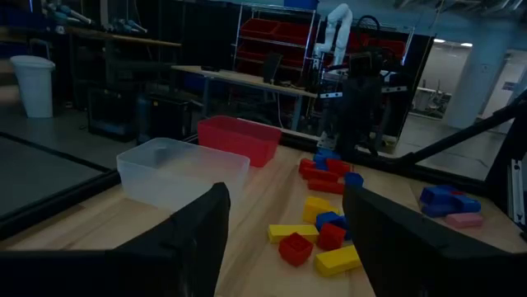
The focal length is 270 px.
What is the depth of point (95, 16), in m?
3.250
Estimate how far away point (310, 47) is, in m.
3.073
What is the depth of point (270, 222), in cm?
41.6
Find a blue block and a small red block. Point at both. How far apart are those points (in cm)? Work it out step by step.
Blue block: pixel (354, 176), depth: about 58.5 cm
Small red block: pixel (467, 219), depth: about 50.6 cm
Difference across the image: about 20.6 cm
Depth difference = 58.5 - 50.6 = 7.9 cm
Straight-line distance = sqrt(difference across the image^2 + depth difference^2) = sqrt(20.6^2 + 7.9^2) = 22.1 cm
